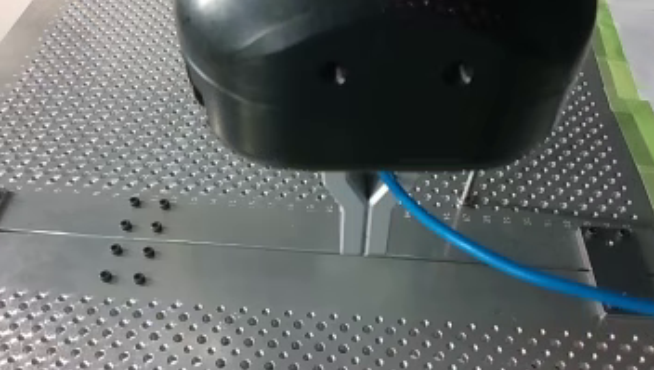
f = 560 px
By how much does the camera's distance to the spot at pixel <127, 0> exceed its distance to the spot at pixel <86, 328>?
(a) 18 cm
(b) 36 cm
Answer: b
Find which of the spot at pixel <106, 203> and the spot at pixel <640, 93> lies farther from the camera.
(a) the spot at pixel <106, 203>
(b) the spot at pixel <640, 93>
Answer: b
Could you check if the spot at pixel <188, 279> is closer to the camera than 100 cm?
(a) No
(b) Yes
Answer: b
How much is the distance from the spot at pixel <106, 203> to the spot at pixel <640, 93>?
(a) 65 cm
(b) 139 cm
Answer: a
Tell me the distance from the viewpoint to the spot at pixel <184, 352>.
(a) 29 cm
(b) 46 cm
Answer: b
How far back from the lens is the spot at pixel <500, 354>?
(a) 47 cm
(b) 94 cm
Answer: a
